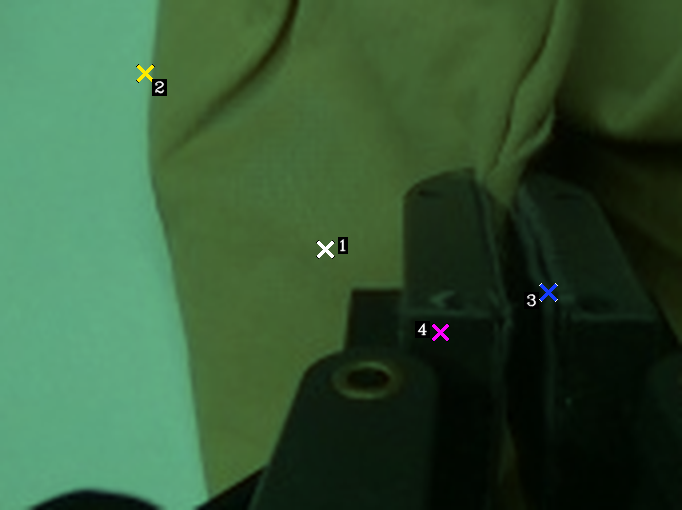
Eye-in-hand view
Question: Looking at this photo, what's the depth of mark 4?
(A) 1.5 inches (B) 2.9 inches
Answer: B

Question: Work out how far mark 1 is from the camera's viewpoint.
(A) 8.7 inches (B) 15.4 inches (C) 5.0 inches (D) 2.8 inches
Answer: C

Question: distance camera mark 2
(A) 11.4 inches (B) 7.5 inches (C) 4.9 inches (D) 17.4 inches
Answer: B

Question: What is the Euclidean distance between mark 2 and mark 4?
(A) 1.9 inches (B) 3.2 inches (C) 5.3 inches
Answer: C

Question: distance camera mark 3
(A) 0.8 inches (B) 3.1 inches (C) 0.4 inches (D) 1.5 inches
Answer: B

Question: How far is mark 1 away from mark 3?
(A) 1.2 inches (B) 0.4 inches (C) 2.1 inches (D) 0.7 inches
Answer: C

